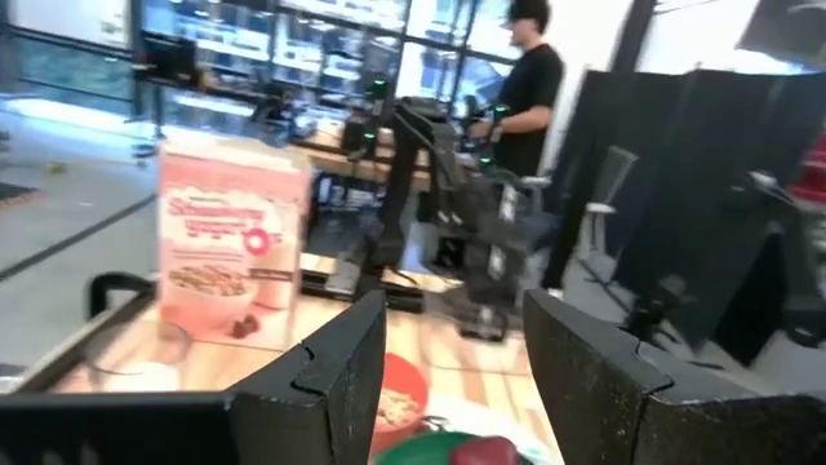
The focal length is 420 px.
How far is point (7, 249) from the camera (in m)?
2.23
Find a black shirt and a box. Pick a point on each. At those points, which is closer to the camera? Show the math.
Black shirt: at (532, 83), depth ≈ 230.2 cm
Box: at (236, 181), depth ≈ 57.4 cm
Compare the depths: 57.4 < 230.2
Closer: box
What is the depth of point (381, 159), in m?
2.34
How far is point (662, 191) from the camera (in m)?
3.31
